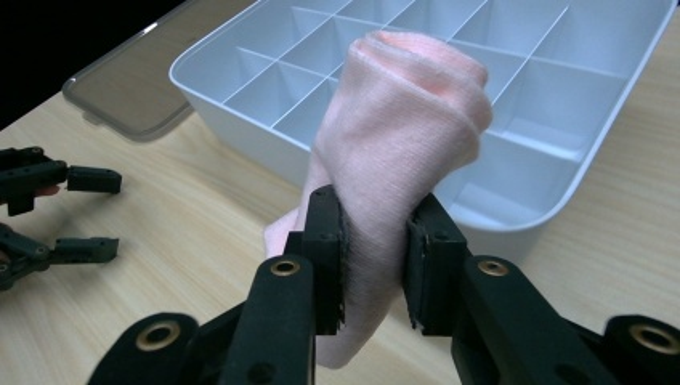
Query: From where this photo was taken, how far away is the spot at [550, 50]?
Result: 278 millimetres
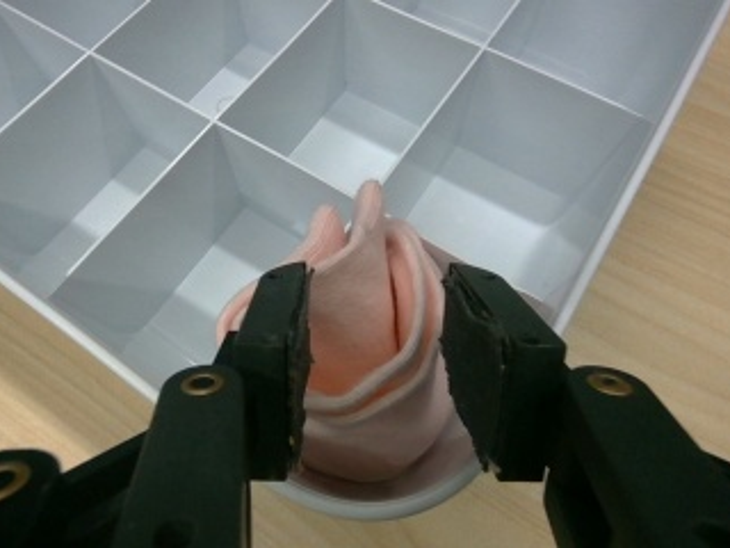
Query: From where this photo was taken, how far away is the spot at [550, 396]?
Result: 70 millimetres
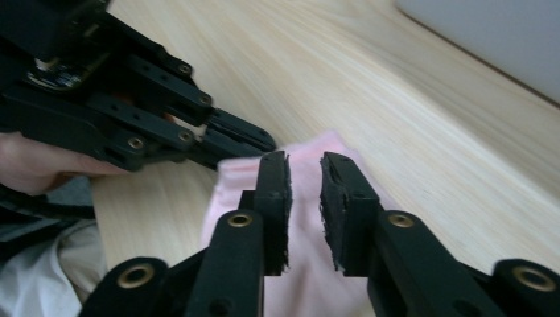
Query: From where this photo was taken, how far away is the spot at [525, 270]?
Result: 54 millimetres
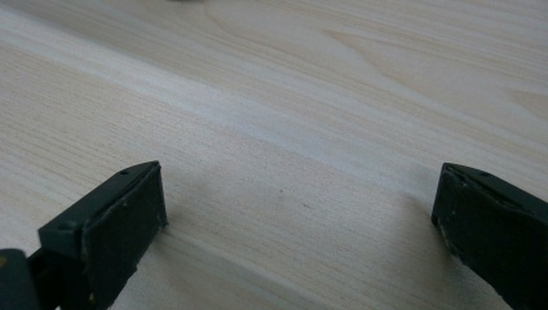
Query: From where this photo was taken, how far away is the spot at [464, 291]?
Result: 88 millimetres
